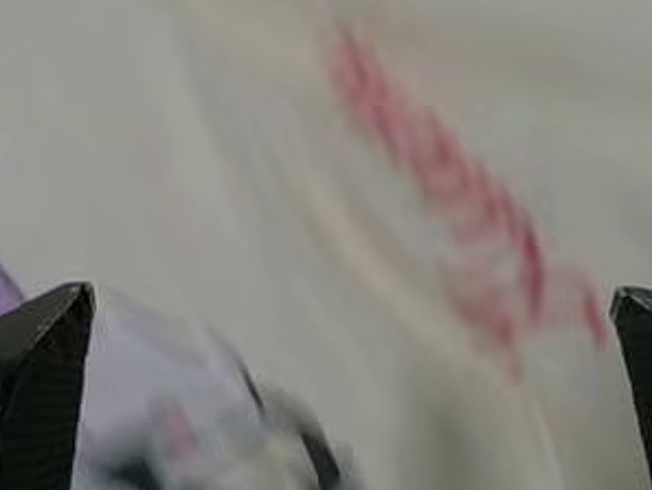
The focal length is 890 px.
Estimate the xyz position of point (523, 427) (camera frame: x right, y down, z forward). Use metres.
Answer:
(0.056, 0.052, 0.260)

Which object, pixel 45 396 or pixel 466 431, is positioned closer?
pixel 45 396

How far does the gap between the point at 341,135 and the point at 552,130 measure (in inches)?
2.63

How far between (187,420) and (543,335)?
0.362ft

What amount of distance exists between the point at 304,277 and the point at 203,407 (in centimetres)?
5.1

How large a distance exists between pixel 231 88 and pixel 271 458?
0.412 ft

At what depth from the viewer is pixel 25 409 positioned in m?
0.084

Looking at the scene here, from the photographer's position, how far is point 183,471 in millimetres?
273

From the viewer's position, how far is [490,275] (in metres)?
0.269

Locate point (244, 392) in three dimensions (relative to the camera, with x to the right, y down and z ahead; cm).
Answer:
(-2.5, 4.5, 27.5)

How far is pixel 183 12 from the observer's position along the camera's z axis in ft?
1.072

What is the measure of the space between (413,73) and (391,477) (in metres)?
0.127

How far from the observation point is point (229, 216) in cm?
29.3

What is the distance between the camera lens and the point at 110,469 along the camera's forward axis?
0.277 metres

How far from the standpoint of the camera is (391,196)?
28.1 centimetres

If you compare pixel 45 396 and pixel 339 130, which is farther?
pixel 339 130

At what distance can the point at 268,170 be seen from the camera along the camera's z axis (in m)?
0.294

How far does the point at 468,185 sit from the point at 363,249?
38mm

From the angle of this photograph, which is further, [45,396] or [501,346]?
[501,346]

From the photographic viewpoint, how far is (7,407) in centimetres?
8.0

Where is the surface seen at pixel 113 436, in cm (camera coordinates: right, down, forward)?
(-6.7, 6.0, 27.8)
